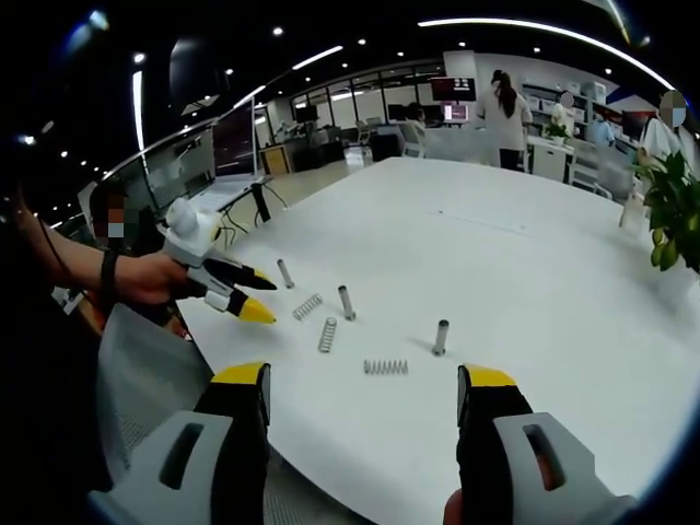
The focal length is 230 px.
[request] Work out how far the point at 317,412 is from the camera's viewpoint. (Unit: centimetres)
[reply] approximately 22.5 cm
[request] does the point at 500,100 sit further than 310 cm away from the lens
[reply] no
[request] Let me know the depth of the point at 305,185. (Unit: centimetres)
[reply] approximately 381.7 cm
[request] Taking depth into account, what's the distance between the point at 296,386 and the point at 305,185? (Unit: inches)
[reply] approximately 157.2 in
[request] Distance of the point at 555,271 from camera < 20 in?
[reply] yes
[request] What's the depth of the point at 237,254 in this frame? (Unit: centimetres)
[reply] approximately 56.3 cm
